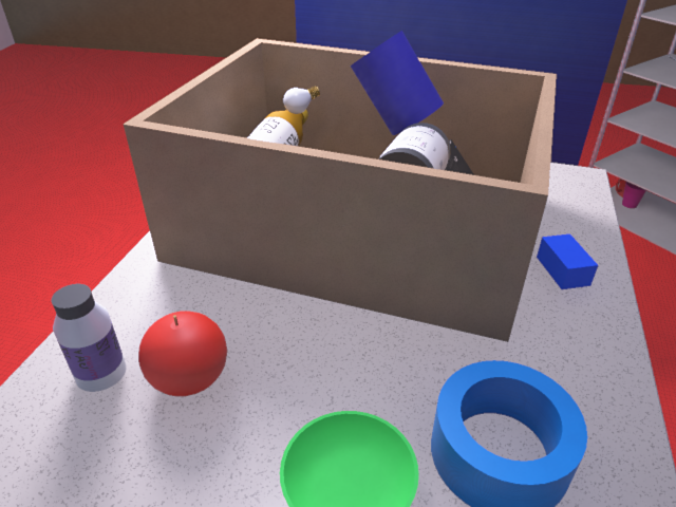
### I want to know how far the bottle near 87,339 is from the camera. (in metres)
0.461 m.

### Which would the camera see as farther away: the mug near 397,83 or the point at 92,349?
The mug near 397,83.

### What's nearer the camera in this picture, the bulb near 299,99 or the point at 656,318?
The bulb near 299,99.

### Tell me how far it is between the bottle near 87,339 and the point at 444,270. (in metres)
0.317 m.

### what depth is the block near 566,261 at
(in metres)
0.598 m.

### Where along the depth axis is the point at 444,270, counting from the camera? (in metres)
0.519 m.

